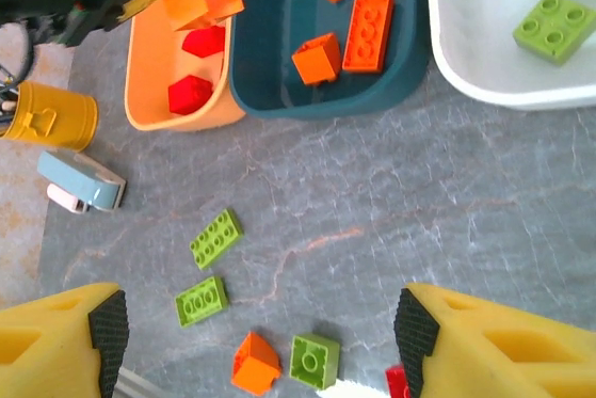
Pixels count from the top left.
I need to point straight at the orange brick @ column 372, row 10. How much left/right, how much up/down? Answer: 3.7 inches right and 0.9 inches up
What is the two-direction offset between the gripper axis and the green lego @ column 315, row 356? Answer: 1.7 inches right and 8.3 inches down
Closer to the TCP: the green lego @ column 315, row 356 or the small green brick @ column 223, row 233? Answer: the green lego
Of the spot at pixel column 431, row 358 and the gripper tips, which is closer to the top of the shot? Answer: the gripper tips
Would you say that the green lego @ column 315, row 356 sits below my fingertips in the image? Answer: yes
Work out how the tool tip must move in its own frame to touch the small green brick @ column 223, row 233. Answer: 1.4 inches left, 7.3 inches down and 10.3 inches forward
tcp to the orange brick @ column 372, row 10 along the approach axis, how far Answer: around 11.5 inches
